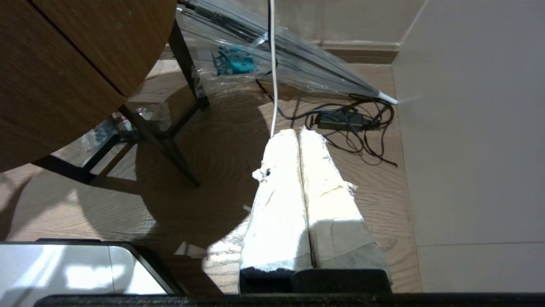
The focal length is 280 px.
sensor-to-pixel (498,259) distance (cm)	28.3
lens-to-pixel (520,41) distance (cm)	26.4
camera range to pixel (343,123) (cm)	56.3
distance camera to pixel (378,47) (cm)	59.7
pixel (54,205) distance to camera (cm)	51.9
distance from pixel (378,47) to pixel (54,205) (cm)	73.4
which nearer pixel (127,167) vs pixel (446,135)	pixel (446,135)
